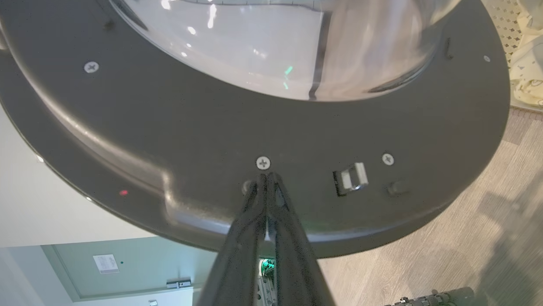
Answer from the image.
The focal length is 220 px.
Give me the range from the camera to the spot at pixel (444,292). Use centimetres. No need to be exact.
50 centimetres
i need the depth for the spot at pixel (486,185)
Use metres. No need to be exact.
0.44 metres
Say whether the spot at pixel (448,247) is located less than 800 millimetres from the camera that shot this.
yes
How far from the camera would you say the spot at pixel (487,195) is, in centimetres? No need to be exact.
43 centimetres
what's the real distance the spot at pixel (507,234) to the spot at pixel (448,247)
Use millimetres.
130 millimetres
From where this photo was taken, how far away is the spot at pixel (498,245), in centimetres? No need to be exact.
41 centimetres
